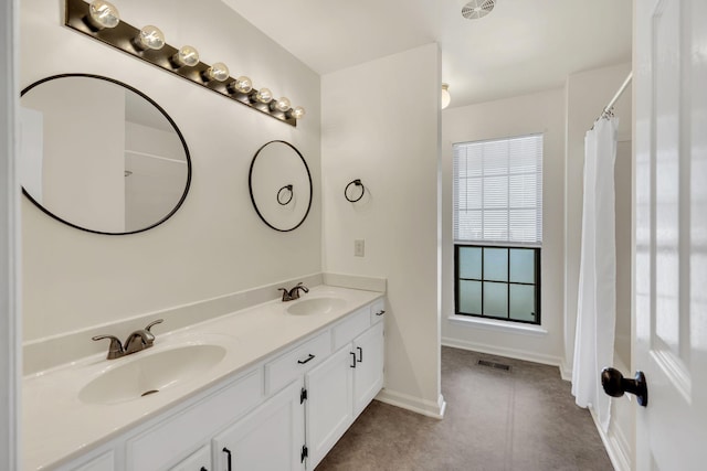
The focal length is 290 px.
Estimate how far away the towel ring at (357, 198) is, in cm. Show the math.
Opposite edges: (354, 179), (354, 203)
Physical size ≈ 18.7 cm
Apparent size = 203 − 179 = 24 px
Depth = focal length × physical size / apparent size = 290 × 18.7 / 24 = 226.0 cm
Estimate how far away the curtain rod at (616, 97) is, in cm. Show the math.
Opposite edges: (632, 72), (598, 120)
Physical size ≈ 37.8 cm
Apparent size = √((632 − 598)² + (120 − 72)²) = 59 px
Depth = focal length × physical size / apparent size = 290 × 37.8 / 59 = 185.8 cm
